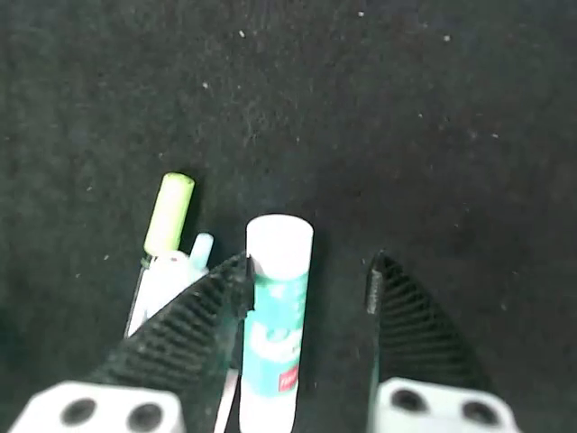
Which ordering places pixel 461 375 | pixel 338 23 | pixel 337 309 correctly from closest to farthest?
pixel 461 375 < pixel 338 23 < pixel 337 309

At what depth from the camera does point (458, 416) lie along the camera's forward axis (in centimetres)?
7.5

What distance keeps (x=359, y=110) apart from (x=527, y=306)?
0.306 feet

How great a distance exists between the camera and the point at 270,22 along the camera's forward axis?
115 millimetres

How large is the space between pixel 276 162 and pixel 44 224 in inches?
3.26

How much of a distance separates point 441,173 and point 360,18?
52 millimetres

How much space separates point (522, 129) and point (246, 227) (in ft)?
0.297

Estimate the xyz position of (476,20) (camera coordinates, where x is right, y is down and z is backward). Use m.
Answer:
(0.053, -0.052, -0.113)

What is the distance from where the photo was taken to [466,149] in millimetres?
126

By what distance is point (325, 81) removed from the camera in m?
0.120

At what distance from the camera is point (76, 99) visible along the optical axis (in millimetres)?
125

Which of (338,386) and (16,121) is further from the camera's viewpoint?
(338,386)

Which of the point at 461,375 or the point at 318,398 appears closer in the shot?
the point at 461,375

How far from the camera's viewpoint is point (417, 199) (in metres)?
0.132

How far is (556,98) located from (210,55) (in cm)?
10.1

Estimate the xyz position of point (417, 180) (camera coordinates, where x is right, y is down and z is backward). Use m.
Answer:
(0.043, -0.009, -0.130)

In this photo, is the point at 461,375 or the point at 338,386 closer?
the point at 461,375

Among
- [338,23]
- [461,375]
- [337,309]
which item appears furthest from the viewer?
[337,309]

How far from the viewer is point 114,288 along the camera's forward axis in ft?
0.491

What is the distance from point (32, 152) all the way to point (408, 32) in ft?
0.396

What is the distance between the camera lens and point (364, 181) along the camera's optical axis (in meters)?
0.131

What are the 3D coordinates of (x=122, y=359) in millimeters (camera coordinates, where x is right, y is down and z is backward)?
(-35, 33, -90)

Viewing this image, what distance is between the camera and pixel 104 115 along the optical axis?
12.7cm
